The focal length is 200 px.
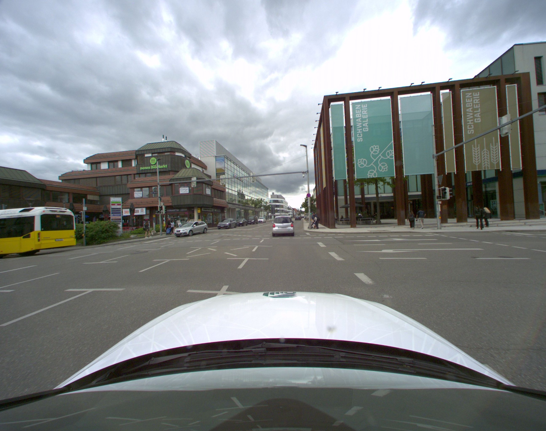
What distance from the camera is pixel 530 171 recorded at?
694 inches

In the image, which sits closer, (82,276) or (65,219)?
(82,276)

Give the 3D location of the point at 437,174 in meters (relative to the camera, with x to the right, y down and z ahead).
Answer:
(14.99, -3.62, 19.07)

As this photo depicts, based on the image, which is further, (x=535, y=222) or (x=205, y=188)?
(x=205, y=188)

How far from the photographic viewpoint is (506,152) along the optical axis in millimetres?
17835

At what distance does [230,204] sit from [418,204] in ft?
129

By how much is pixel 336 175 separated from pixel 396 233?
777cm

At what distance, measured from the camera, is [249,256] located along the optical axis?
7.75 meters

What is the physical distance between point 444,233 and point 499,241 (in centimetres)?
375

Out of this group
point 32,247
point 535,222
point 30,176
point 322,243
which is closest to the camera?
point 322,243

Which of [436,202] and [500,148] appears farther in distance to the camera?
[500,148]

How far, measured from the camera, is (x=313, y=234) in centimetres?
1611

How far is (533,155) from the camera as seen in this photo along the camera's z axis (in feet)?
57.8

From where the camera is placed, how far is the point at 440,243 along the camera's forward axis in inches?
376

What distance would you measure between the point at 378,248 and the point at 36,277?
12206mm

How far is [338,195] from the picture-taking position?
36372 millimetres

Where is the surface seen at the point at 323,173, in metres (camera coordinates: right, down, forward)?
(5.74, -4.99, 25.27)

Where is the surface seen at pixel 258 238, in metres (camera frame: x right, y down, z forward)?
(-1.27, 1.64, 14.04)

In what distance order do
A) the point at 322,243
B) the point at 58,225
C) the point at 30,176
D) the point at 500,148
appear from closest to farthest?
the point at 322,243, the point at 58,225, the point at 500,148, the point at 30,176

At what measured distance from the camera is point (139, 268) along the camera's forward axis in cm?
675

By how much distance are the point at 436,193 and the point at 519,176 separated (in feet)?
40.1

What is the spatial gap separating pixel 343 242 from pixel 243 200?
1714 inches

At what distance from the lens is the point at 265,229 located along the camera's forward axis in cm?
2273
